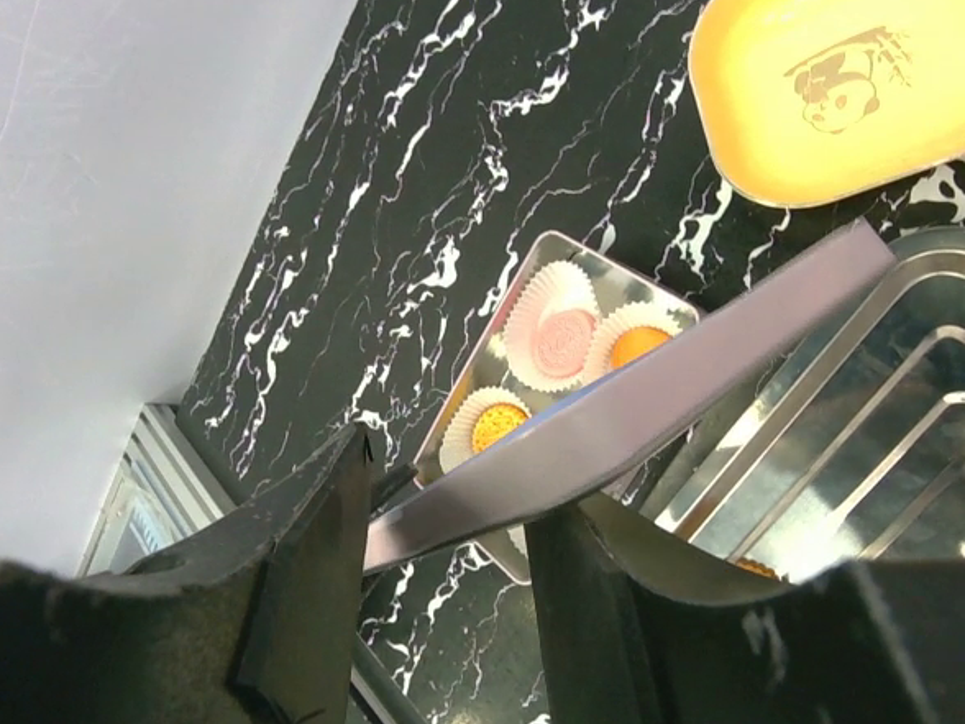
### Taking the yellow panda bowl seen at (827,68) as the fixed target, in which direction, right or left, must the white fluted paper cup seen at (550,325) travel within the frame?
Right

### Assess: does a 0.4 meters forward motion of the gripper take the fingertips past the white fluted paper cup?
Yes

### On screen, relative to the white fluted paper cup, is the yellow panda bowl seen at (827,68) up or down?
Up

